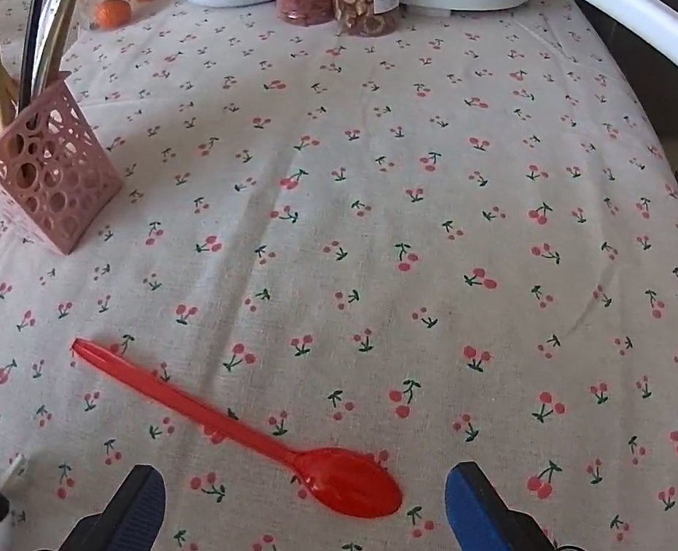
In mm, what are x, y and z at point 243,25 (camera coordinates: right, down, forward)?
(-87, -250, 387)

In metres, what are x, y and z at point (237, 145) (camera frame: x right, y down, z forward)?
(-0.068, -0.091, 0.296)

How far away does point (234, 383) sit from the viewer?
20.5cm

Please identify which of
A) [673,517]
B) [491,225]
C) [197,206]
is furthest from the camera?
[197,206]

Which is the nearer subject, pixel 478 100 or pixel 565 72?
pixel 478 100

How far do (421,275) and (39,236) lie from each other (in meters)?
0.238

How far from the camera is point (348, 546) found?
0.162 metres

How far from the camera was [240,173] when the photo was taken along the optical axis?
281mm

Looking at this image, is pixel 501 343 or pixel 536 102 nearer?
pixel 501 343

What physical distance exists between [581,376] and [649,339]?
0.176 feet

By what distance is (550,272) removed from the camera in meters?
0.229

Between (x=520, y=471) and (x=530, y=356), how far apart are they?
57mm

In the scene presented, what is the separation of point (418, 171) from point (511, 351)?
0.410 feet

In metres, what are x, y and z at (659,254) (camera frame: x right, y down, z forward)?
(0.202, -0.023, 0.232)

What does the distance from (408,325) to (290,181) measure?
0.118m

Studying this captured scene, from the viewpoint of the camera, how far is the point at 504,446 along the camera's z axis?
0.594 ft

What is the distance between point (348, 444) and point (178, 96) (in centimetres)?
29.8

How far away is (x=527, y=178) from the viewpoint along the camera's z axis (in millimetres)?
267

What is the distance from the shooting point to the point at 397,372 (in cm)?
20.5

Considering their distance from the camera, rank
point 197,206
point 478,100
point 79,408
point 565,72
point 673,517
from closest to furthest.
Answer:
point 673,517 → point 79,408 → point 197,206 → point 478,100 → point 565,72

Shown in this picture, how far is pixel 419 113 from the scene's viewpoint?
302mm

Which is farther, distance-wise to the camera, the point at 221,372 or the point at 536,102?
the point at 536,102

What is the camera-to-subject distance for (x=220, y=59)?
0.357 m
